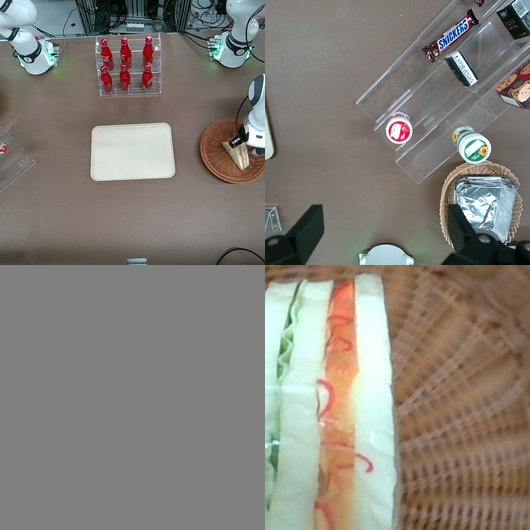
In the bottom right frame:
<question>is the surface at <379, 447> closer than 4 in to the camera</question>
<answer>No</answer>
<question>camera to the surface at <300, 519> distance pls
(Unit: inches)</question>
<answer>5.1 in from the camera.</answer>
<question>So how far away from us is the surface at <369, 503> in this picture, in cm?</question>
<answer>Looks like 13.5 cm.</answer>
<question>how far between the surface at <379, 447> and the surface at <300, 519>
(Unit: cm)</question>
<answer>Looks like 3.0 cm.</answer>
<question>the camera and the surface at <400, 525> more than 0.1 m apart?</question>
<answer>Yes</answer>
